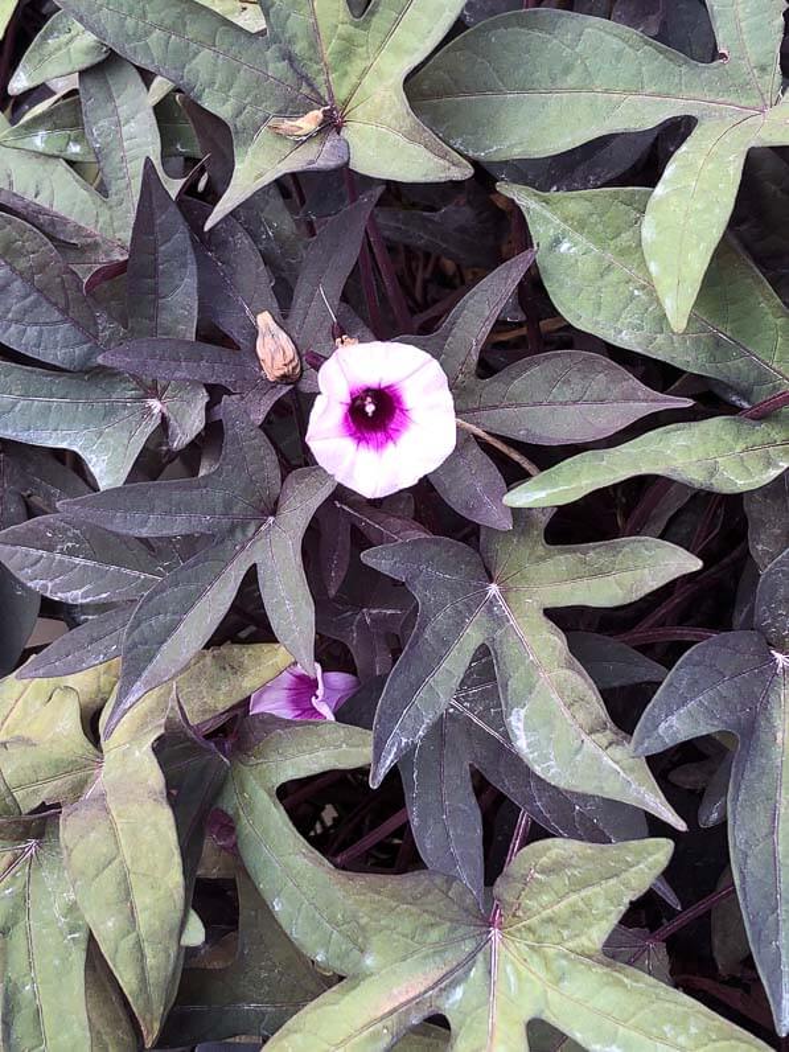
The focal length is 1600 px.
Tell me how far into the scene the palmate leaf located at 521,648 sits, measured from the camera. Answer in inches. 19.5 in
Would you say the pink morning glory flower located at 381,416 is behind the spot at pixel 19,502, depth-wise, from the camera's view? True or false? false
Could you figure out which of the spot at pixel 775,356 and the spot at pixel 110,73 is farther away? the spot at pixel 110,73
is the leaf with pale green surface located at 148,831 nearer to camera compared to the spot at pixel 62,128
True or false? true
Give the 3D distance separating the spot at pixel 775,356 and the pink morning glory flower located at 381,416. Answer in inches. 5.0 in
